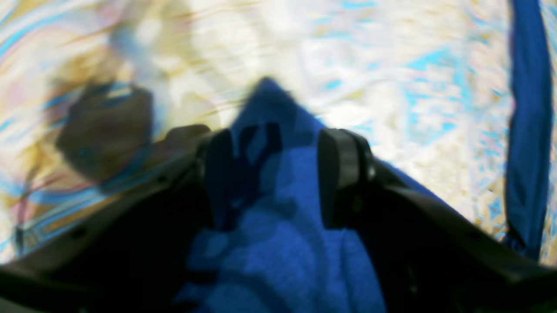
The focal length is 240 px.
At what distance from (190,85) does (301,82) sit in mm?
73

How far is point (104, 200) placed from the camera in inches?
5.10

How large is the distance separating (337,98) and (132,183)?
148 mm

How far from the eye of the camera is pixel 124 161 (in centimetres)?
13.0

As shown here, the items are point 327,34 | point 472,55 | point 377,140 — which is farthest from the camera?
point 472,55

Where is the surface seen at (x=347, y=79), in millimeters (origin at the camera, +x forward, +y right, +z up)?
(181, 49, 61)

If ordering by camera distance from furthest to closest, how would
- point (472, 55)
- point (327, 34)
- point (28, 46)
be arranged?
1. point (472, 55)
2. point (327, 34)
3. point (28, 46)

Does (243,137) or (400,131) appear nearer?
(243,137)

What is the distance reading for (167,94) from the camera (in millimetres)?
134

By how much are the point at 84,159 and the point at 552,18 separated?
488 mm

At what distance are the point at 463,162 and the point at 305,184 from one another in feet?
0.66

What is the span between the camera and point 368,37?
7.18 inches

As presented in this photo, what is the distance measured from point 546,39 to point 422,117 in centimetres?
22.2

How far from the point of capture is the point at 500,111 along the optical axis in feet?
0.87

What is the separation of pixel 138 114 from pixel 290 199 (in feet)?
0.34

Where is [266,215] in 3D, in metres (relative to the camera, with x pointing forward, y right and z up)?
(0.156, -0.011, -0.037)

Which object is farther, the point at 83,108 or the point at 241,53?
the point at 241,53

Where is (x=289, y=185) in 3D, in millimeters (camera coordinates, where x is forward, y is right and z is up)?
(158, 4, -18)

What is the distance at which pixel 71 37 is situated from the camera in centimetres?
11.5

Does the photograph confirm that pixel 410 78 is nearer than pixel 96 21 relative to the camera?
No

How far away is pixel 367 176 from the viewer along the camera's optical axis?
8.1cm

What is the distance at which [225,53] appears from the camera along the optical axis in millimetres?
143

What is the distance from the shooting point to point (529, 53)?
0.881ft
